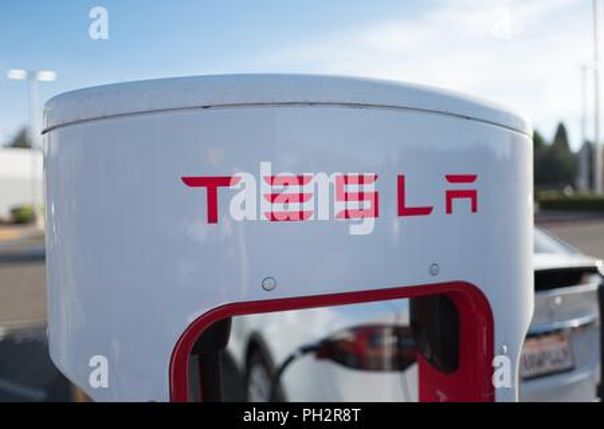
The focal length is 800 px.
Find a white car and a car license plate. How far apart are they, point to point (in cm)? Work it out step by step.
White car: at (393, 353), depth ≈ 429.4 cm
Car license plate: at (545, 355), depth ≈ 446.5 cm
Gap in the image plane ≈ 86.3 cm
Depth gap = 446.5 − 429.4 = 17.1 cm
Straight-line distance = √(gap in the image plane² + depth gap²) = √(86.3² + 17.1²) = 88.0 cm
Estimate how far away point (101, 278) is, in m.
2.715
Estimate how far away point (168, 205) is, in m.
2.676
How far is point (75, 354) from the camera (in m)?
2.772
